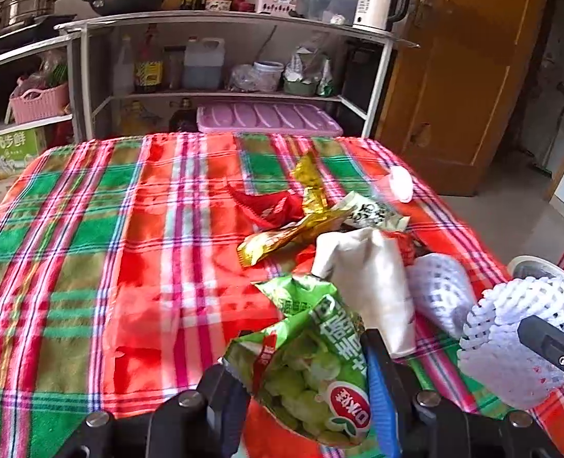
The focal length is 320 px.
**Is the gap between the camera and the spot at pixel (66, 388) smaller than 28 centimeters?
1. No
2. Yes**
2.

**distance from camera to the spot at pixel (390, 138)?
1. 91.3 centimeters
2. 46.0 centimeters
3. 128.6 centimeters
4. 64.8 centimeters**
3.

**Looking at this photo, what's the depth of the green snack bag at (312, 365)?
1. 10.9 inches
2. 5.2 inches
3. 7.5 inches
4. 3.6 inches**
4.

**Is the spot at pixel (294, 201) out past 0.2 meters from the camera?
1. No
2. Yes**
2.

